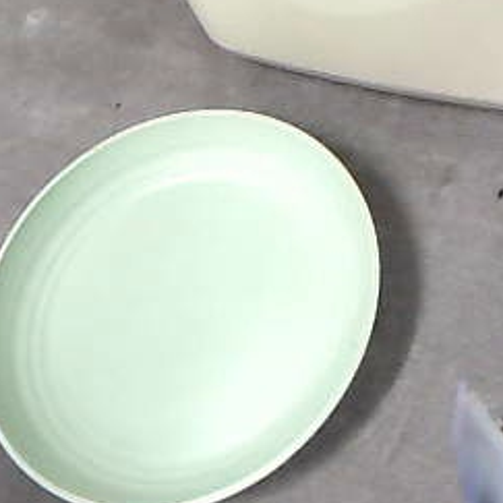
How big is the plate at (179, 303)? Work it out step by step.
Physical size ≈ 19.8 cm
Edges: (21, 468), (334, 155)
Size in the image = √((334 - 21)² + (468 - 155)²) = 443 px
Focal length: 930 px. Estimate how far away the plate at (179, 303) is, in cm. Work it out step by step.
Depth = focal length × physical size / size in the image = 930 × 19.8 / 443 = 41.6 cm
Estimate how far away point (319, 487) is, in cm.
37.8
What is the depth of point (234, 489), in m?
0.364
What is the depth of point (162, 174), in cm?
47.5
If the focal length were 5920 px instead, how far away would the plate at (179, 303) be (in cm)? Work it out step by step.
Depth = focal length × physical size / size in the image = 5920 × 19.8 / 443 = 264.6 cm
